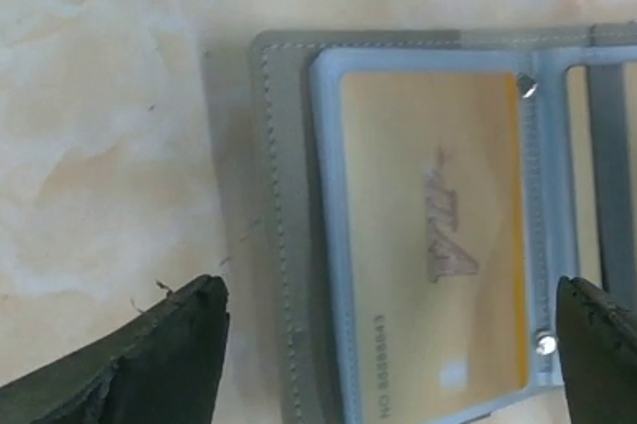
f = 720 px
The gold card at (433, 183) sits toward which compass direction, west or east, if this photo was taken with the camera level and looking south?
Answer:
west
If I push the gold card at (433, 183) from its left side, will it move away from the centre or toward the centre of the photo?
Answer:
away from the centre
